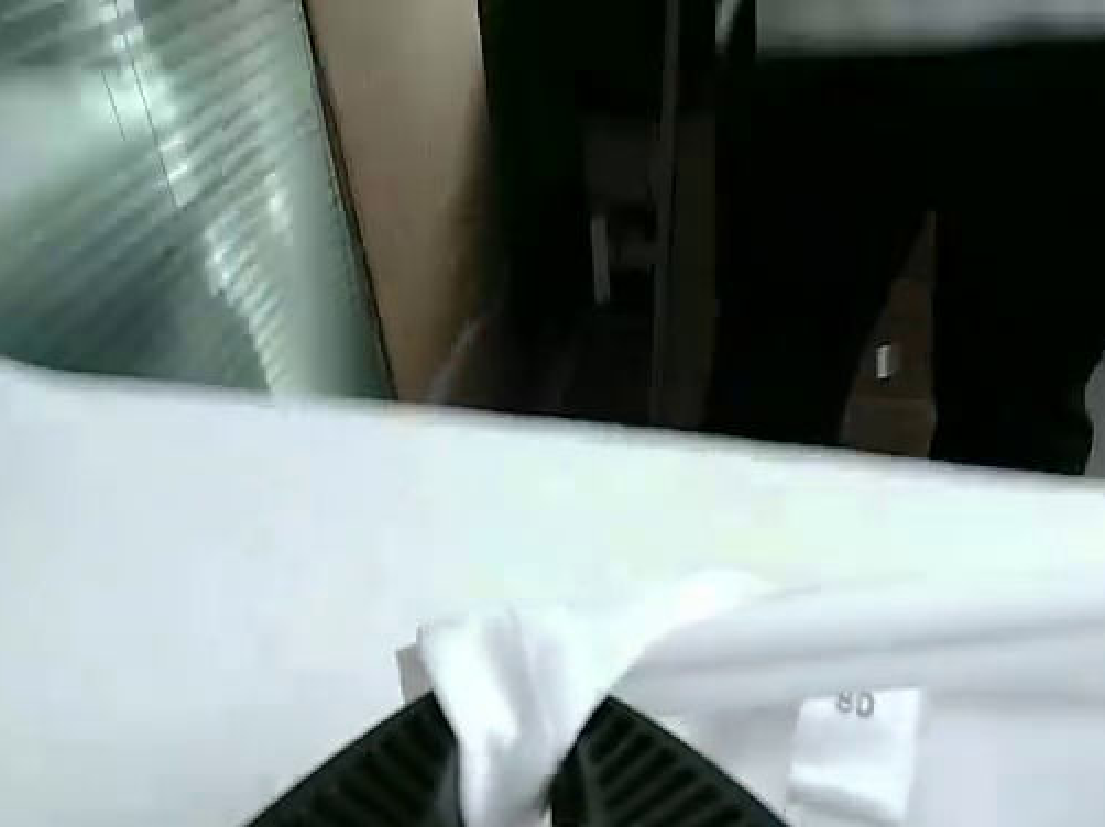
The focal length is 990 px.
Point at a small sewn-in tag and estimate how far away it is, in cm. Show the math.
Location: (855, 746)
Opposite edges: (793, 749), (914, 759)
Apparent size = √((914 - 793)² + (759 - 749)²) = 121 px
True size ≈ 4.2 cm
Depth = focal length · true size / apparent size = 990 · 4.2 / 121 = 34.4 cm
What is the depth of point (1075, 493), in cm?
46.8
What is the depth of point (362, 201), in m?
1.281
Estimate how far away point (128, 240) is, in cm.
84.6
